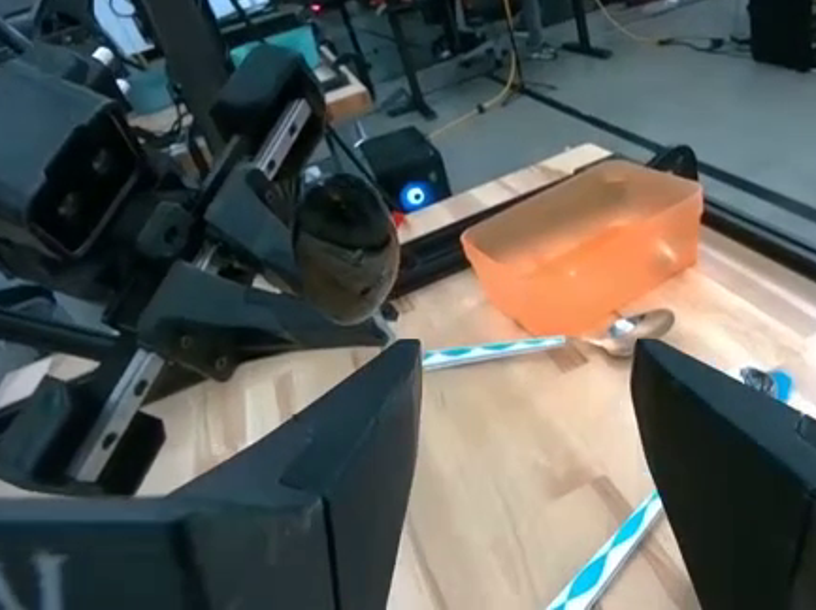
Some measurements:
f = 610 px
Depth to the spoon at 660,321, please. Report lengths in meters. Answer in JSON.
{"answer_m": 0.451}
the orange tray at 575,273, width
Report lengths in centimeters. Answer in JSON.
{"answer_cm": 19.6}
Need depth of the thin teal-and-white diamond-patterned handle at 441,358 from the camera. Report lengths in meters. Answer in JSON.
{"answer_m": 0.500}
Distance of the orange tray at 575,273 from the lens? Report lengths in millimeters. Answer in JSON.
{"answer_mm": 471}
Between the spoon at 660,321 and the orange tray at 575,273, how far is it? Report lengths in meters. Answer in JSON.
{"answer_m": 0.072}
